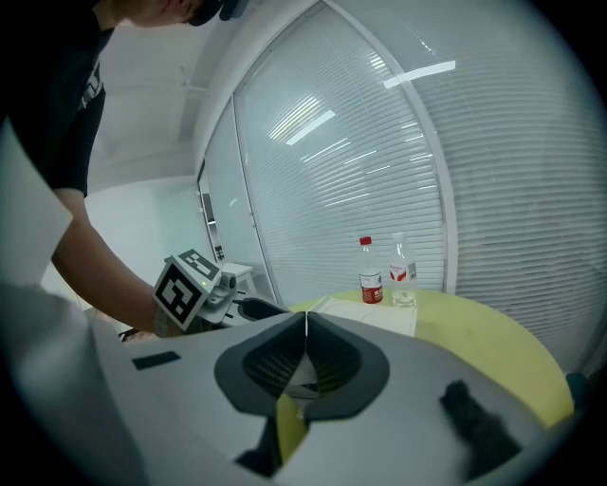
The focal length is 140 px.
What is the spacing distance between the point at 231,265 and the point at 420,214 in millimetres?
1636

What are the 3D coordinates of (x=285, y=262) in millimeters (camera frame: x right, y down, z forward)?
(-137, 136, 956)

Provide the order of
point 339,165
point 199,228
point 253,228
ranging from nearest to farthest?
point 339,165, point 253,228, point 199,228

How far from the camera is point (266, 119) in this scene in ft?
2.401

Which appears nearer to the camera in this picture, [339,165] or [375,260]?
[375,260]

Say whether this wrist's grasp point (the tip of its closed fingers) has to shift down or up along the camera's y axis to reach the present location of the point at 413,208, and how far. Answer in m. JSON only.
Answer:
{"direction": "up", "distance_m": 0.168}

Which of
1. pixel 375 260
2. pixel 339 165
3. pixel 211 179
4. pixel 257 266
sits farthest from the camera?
pixel 211 179

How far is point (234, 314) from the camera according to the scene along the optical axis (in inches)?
6.61

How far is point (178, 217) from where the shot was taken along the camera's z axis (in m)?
2.074

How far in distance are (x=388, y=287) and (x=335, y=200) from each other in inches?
16.77

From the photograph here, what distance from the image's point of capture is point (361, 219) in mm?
545

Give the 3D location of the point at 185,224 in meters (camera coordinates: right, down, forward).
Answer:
(-2.189, -0.328, 2.156)

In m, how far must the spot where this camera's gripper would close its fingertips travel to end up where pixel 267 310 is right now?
0.129

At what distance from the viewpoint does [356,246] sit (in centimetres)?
59.2

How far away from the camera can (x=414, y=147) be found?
344 millimetres

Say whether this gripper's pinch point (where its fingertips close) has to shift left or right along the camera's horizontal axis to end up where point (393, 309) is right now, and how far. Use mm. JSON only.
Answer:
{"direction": "right", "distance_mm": 202}

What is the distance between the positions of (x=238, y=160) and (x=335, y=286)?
1191 mm

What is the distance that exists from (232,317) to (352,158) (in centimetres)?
61.2

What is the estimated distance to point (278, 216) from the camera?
0.881 metres

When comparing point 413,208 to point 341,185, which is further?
point 341,185

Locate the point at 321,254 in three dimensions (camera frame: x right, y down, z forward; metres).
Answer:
(0.082, 0.064, 0.733)

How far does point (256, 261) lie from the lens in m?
1.190

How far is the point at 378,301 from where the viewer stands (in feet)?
1.224

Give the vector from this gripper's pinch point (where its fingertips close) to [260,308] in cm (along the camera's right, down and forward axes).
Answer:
(-6.4, 5.2, 10.3)

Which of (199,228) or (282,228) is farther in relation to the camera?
(199,228)

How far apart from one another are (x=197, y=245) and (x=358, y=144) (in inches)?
113.94

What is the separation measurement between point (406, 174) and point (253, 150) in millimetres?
956
